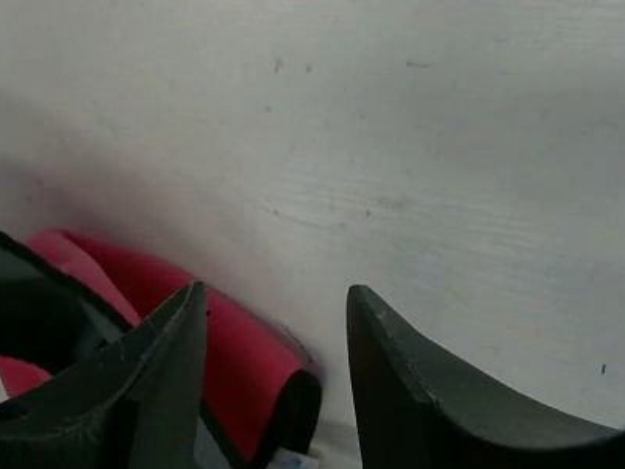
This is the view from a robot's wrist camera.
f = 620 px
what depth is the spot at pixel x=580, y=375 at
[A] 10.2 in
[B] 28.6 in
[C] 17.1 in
[A] 10.2 in
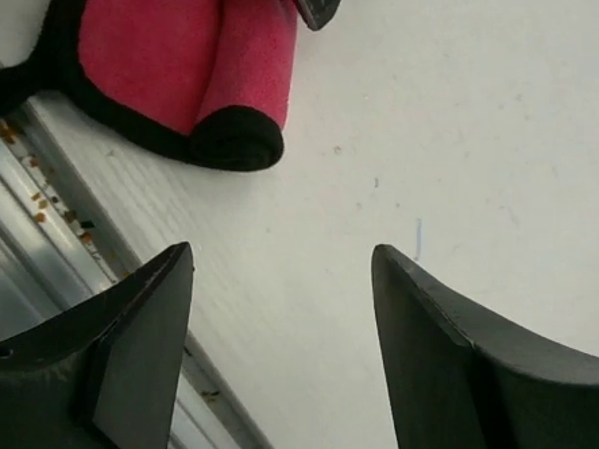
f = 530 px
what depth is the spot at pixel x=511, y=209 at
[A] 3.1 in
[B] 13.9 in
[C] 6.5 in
[B] 13.9 in
